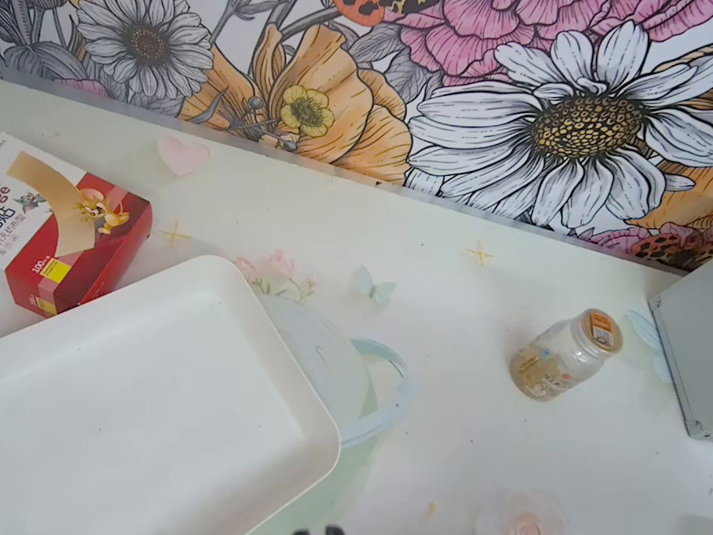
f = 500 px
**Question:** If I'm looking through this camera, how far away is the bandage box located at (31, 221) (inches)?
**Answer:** 14.2 inches.

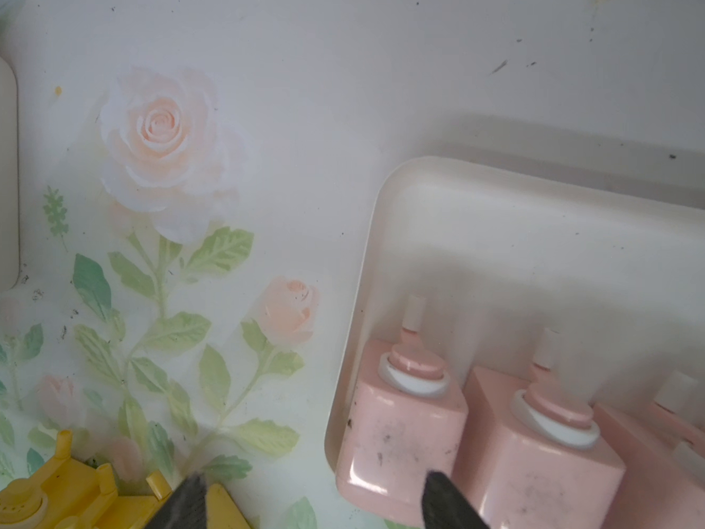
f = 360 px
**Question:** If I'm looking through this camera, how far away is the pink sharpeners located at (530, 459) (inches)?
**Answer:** 6.4 inches.

